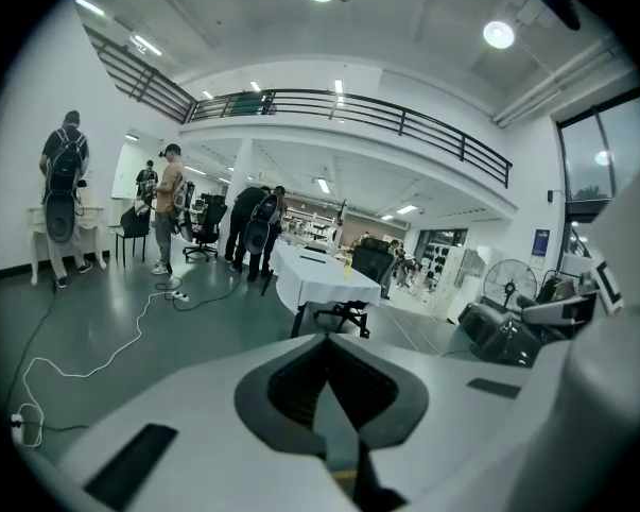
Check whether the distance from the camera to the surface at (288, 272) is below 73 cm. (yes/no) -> no
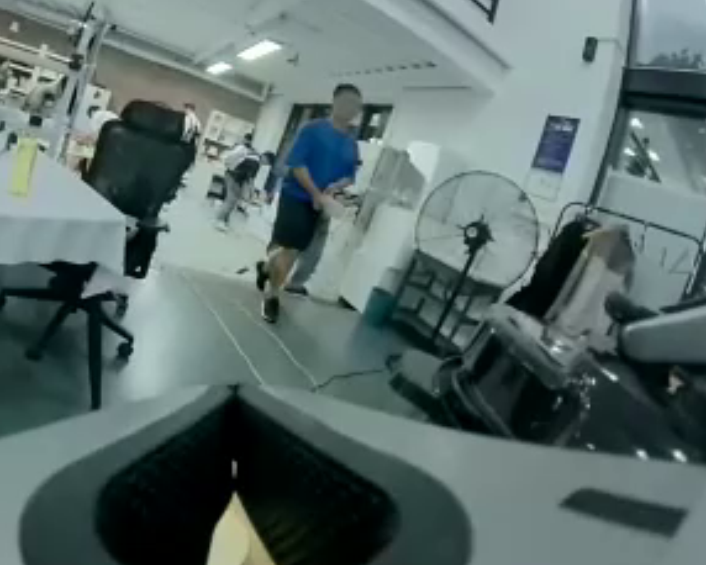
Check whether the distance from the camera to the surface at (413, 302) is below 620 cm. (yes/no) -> yes
